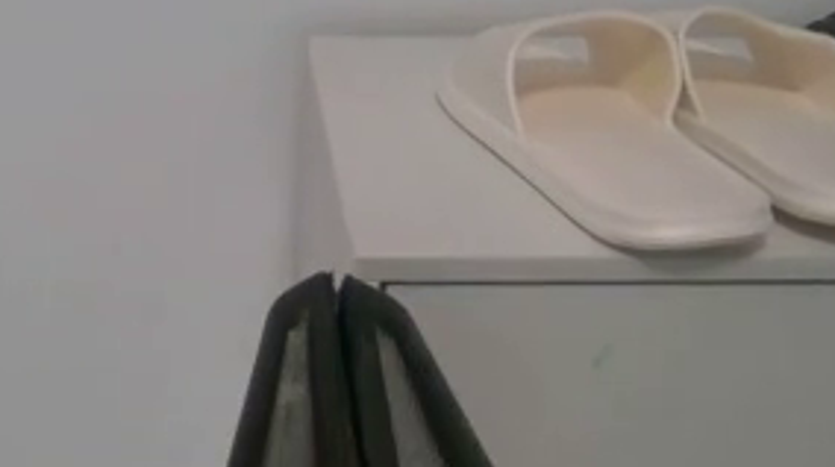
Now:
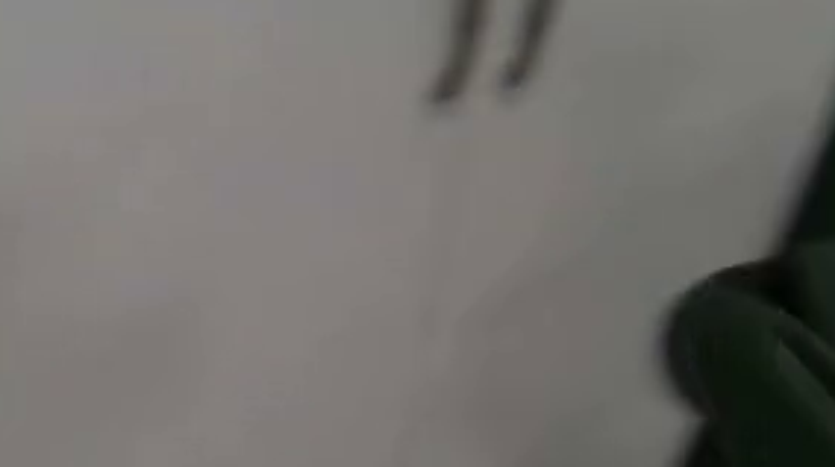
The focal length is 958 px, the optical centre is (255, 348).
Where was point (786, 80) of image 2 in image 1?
out of view
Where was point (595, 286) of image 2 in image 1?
out of view
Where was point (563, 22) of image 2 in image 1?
out of view
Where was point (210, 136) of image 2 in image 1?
out of view
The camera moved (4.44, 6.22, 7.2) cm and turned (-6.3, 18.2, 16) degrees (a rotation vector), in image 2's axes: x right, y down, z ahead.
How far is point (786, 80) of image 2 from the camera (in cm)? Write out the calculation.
Match in image 1: out of view, so can't triangulate
Estimated depth ~ 35.5 cm
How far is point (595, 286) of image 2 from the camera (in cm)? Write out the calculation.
Match in image 1: out of view, so can't triangulate
Estimated depth ~ 36.8 cm
